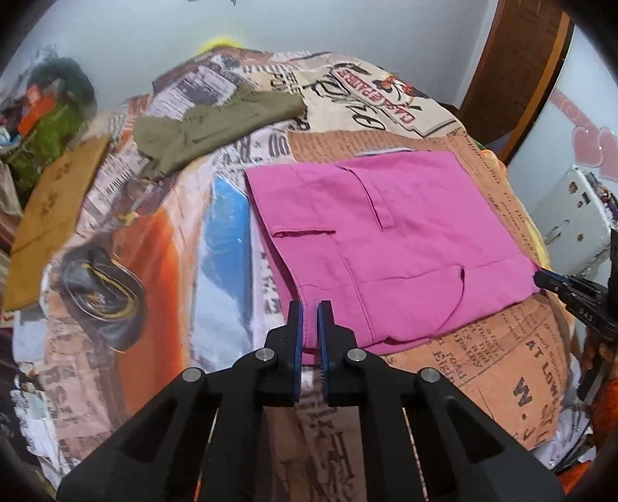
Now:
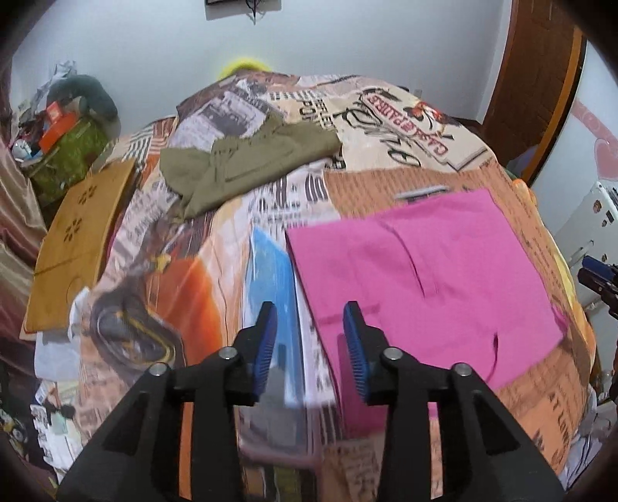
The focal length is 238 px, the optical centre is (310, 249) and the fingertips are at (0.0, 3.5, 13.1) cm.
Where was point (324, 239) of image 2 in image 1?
[282, 174]
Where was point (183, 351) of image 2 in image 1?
[144, 297]
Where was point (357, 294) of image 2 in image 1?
[312, 218]
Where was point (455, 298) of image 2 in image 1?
[415, 234]
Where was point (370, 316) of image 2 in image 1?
[325, 237]
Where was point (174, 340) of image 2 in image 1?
[136, 287]
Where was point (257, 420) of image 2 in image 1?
[206, 354]
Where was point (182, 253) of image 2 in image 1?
[148, 209]
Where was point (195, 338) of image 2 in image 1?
[156, 282]
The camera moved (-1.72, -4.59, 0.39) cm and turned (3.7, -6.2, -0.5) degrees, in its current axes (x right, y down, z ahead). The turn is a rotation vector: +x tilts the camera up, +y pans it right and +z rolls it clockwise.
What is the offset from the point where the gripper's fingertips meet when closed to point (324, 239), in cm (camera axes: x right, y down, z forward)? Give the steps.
Match in image 1: (282, 174)
Lens distortion: too large to triangulate
Depth by eye ≈ 21.1 cm
Right of the camera = (x − centre x) × depth ÷ focal length = (324 − 310) × 21.1 ÷ 238 = 1.2 cm
Down from the camera = (y − centre y) × depth ÷ focal length = (239 − 249) × 21.1 ÷ 238 = -0.9 cm
From the fingertips = (right, down, depth) − fingertips = (1.2, -0.9, 21.1) − (0.0, 3.5, 13.1) = (1.2, -4.4, 8.0) cm
Is that point where the fingertips would close? no
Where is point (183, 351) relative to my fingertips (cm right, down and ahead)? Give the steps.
Match in image 1: (144, 297)
Lens distortion: too large to triangulate
Depth by eye ≈ 21.5 cm
Right of the camera ≈ -13.8 cm
Down from the camera ≈ 11.1 cm
From the fingertips = (right, down, depth) − fingertips = (-13.8, 11.1, 21.5) − (0.0, 3.5, 13.1) = (-13.8, 7.6, 8.4) cm
Is that point where the fingertips would close? no
